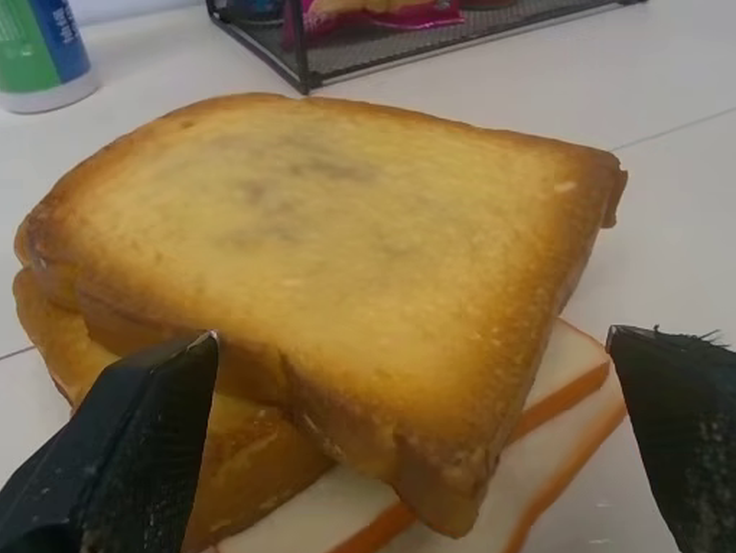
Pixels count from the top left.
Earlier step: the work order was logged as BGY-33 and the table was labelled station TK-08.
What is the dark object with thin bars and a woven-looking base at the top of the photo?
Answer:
It is a black metal mesh tray or basket.
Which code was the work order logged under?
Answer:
BGY-33
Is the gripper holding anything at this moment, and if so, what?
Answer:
Nothing, its jaws are open
What's the z-distance of pixel (570, 233) from the camera, in centimetres? Tell me briefly.
Answer:
Measured from the camera, pixel (570, 233) is 12.9 centimeters away.
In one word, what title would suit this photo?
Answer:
Toast
i need the depth for the bread slice at (328, 257)
Measure in centimetres. Tell me briefly.
Answer:
The depth at the bread slice at (328, 257) is 12.4 centimeters.
